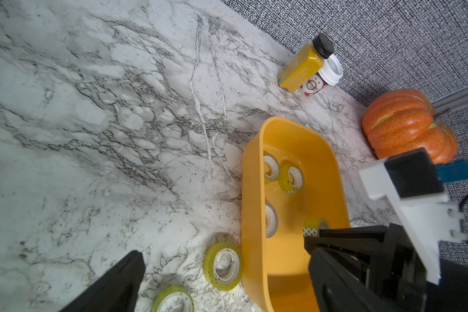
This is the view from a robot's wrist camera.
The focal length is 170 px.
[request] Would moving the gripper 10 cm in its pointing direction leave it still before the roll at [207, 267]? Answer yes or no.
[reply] No
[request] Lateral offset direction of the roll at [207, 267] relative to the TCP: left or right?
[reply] Left
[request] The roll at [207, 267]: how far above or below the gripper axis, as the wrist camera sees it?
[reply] Down by 9.9 cm
